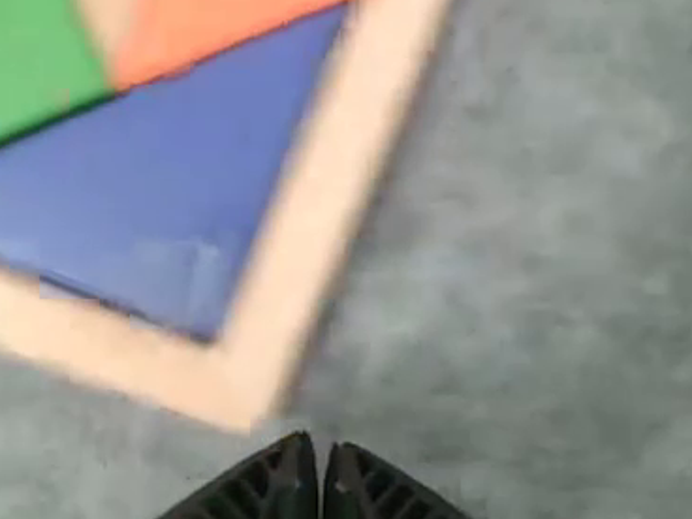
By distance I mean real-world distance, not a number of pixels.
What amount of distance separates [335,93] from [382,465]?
0.053m

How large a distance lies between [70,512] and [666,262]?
3.85 inches

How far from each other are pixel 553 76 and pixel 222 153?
5.1 centimetres

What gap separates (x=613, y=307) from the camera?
131 mm

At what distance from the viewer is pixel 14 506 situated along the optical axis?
0.125 metres

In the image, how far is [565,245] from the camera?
0.427 ft

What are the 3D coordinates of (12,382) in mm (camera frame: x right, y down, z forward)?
(-49, 18, 125)

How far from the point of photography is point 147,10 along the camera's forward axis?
12.1 centimetres

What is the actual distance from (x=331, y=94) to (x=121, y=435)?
5.9 centimetres

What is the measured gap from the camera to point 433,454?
13.0 cm

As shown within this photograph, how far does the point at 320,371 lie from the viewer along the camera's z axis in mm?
129

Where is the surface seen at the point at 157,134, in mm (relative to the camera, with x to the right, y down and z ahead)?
(-27, -18, 123)

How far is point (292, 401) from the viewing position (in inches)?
5.06

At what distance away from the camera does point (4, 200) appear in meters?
0.122

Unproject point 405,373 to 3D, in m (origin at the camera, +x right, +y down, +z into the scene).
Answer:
(0.009, 0.017, 0.129)

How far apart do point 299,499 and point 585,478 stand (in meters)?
0.047

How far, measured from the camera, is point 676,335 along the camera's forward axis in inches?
5.17
